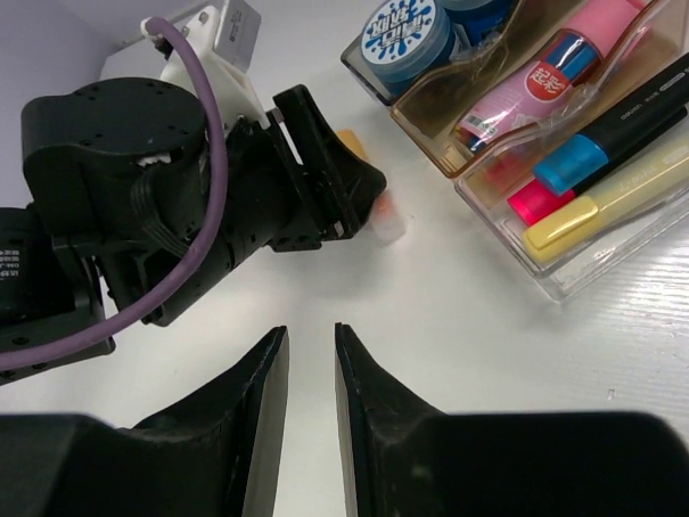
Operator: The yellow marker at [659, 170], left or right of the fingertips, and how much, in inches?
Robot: Right: 7.5 inches.
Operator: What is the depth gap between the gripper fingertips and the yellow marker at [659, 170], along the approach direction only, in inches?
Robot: 4.8 inches.
